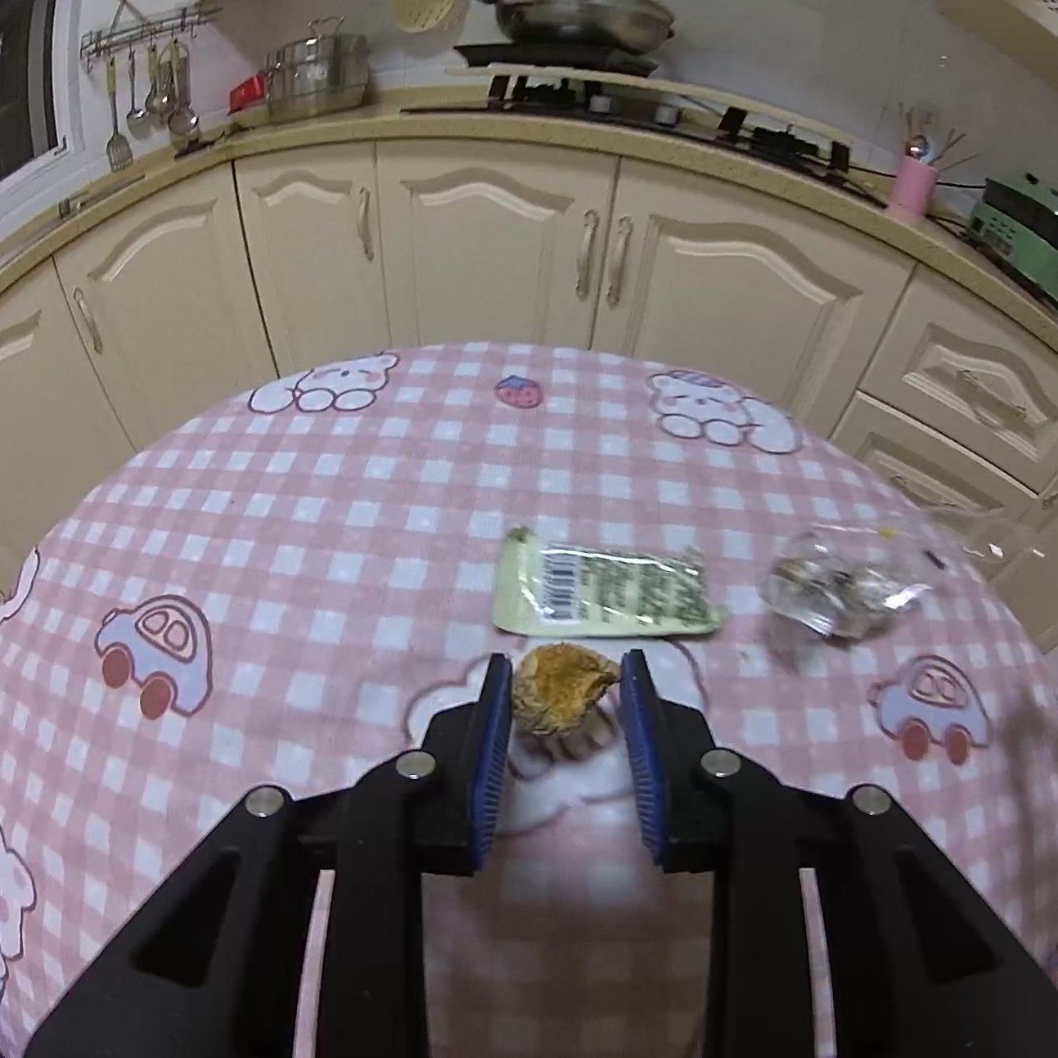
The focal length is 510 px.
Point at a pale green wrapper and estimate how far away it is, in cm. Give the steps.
Position in the image: (551, 590)
Edges: (495, 577), (720, 606)
Size in pixels = sqrt((720 - 495)**2 + (606 - 577)**2) = 227 px
Real size ~ 7.8 cm
Distance from the camera = focal length * real size / size in pixels = 510 * 7.8 / 227 = 17.5 cm
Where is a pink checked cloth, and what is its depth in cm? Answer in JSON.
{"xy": [270, 601], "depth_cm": 15.4}
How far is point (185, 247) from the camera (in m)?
0.643
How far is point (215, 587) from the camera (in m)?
0.154
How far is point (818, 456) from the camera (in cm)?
22.5
